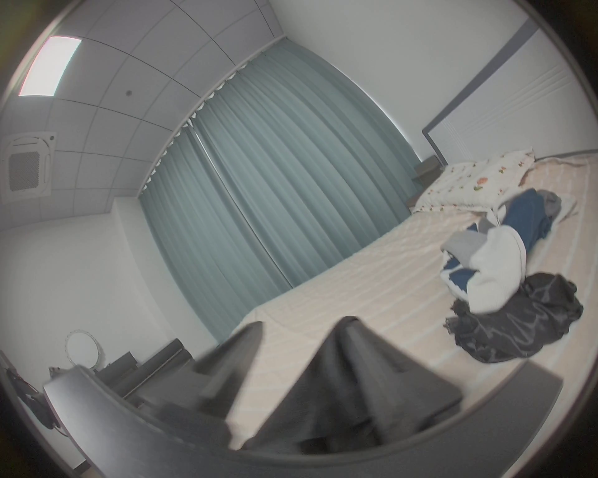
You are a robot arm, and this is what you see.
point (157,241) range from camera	2.0 m.
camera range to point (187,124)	1.6 m.
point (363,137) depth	1.3 m.
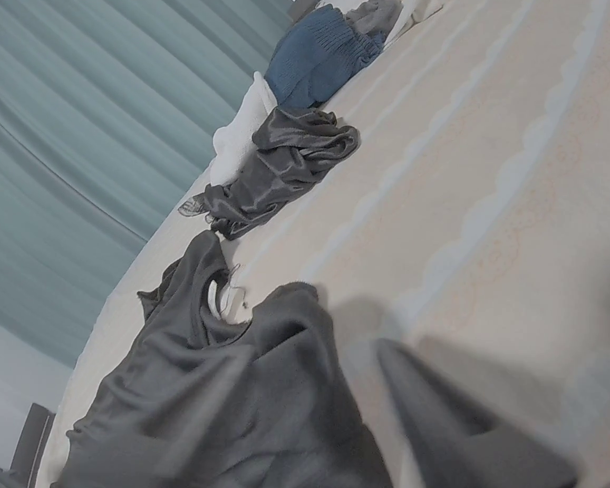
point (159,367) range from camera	0.2 m.
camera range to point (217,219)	0.3 m.
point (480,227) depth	0.1 m.
